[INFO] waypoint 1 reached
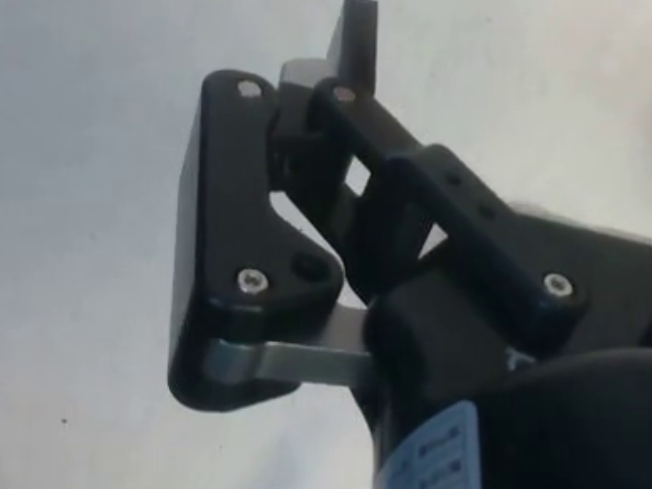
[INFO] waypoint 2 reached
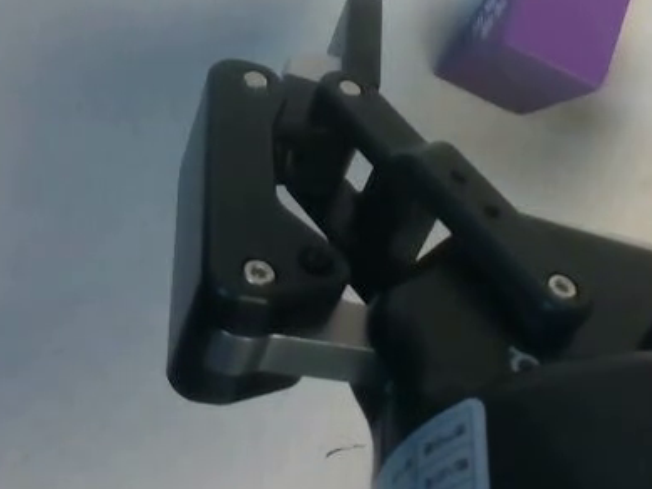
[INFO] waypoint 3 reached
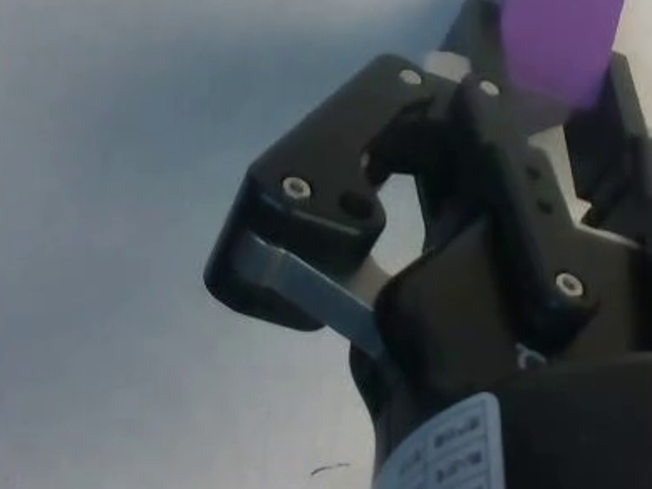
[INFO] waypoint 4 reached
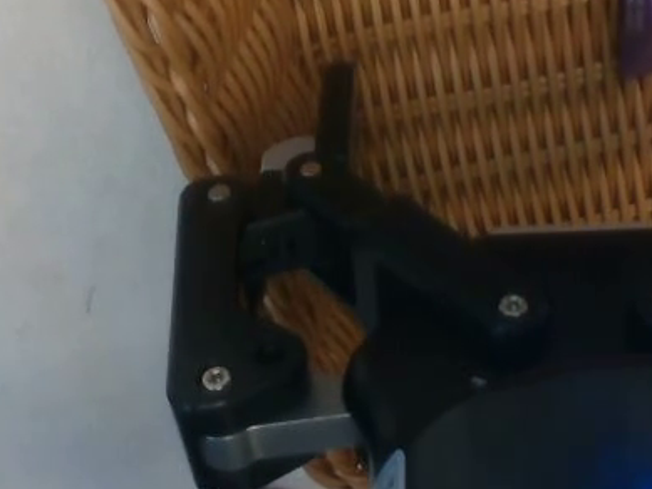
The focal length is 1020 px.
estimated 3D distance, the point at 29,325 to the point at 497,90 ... 18.9 cm
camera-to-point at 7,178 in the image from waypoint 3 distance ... 29.6 cm
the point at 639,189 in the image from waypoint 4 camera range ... 32.8 cm
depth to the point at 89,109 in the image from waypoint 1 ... 44.3 cm
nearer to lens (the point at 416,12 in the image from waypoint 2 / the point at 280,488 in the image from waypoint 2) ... The point at 416,12 in the image from waypoint 2
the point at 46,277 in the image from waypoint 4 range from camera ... 36.1 cm
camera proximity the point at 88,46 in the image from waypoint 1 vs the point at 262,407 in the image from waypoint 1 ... The point at 88,46 in the image from waypoint 1
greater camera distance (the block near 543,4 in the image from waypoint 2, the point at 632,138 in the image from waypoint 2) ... The point at 632,138 in the image from waypoint 2
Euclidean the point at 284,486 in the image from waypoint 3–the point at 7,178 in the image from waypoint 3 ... 16.0 cm
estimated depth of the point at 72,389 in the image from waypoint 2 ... 36.4 cm
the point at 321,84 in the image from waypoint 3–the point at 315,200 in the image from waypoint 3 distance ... 12.4 cm
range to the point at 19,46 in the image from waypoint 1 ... 42.4 cm
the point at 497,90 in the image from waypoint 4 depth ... 30.5 cm
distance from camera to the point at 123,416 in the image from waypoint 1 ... 58.2 cm
